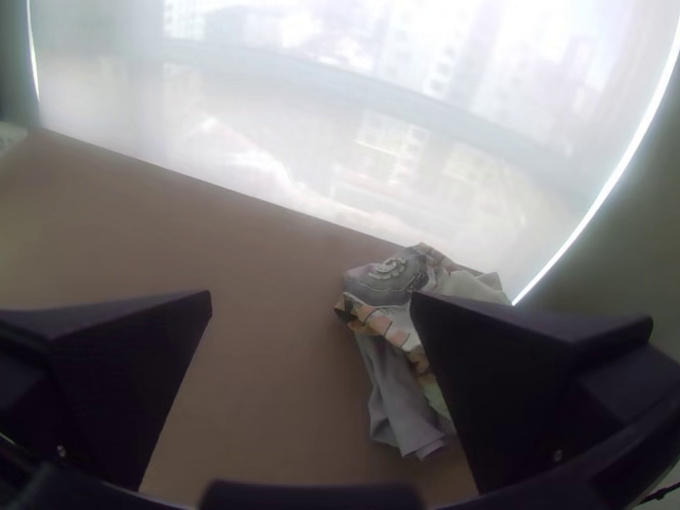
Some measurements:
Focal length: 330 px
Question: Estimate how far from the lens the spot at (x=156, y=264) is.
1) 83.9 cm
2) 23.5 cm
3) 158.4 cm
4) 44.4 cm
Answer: 4)

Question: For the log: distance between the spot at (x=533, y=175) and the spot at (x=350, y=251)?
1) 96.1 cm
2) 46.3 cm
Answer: 2)

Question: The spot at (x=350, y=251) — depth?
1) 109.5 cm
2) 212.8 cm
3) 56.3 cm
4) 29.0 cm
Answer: 3)

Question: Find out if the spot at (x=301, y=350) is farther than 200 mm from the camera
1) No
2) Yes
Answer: 2)

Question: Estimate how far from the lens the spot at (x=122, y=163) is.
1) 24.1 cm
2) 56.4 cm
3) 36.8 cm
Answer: 2)

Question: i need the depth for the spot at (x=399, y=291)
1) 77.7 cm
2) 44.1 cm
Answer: 2)

